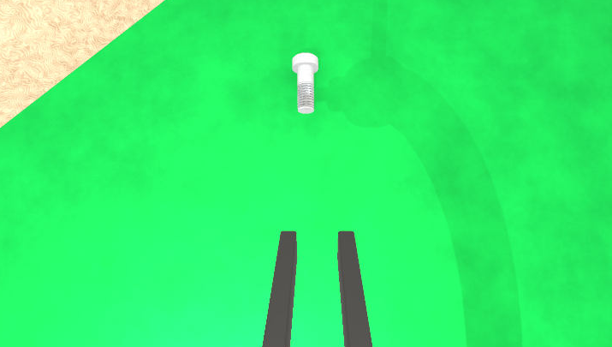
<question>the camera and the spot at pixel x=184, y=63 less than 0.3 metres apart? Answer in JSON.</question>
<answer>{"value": false}</answer>
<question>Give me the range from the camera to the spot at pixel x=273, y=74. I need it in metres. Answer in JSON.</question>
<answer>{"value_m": 0.432}</answer>
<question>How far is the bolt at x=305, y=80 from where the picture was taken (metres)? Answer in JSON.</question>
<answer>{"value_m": 0.405}</answer>
